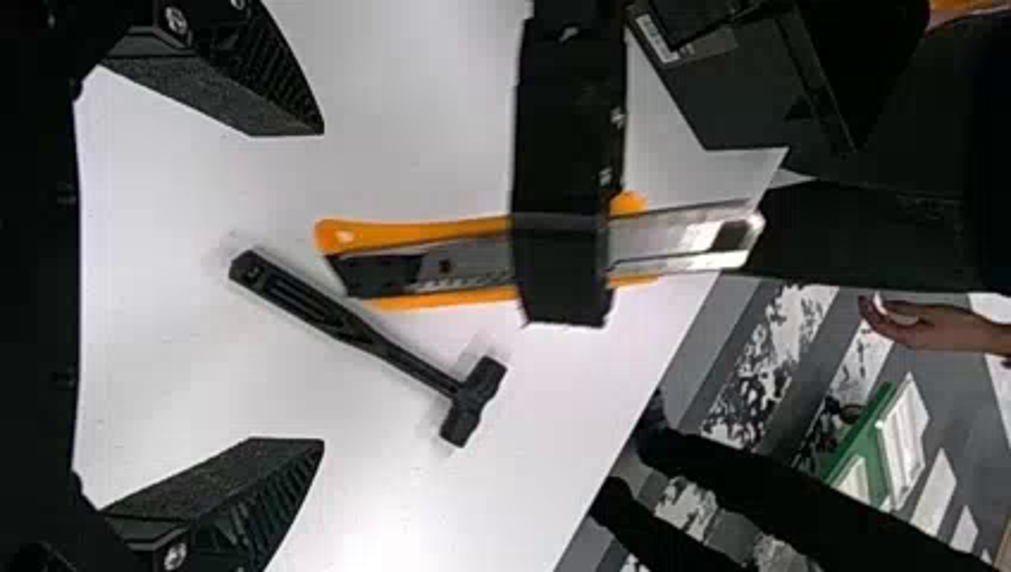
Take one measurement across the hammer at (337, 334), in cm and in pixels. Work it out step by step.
True size ≈ 18.4 cm
Opposite edges: (244, 287), (483, 407)
Size in the image = √((483 − 244)² + (407 − 287)²) = 267 px
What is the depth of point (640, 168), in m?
0.485
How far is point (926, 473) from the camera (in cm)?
330.6
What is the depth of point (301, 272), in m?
0.328
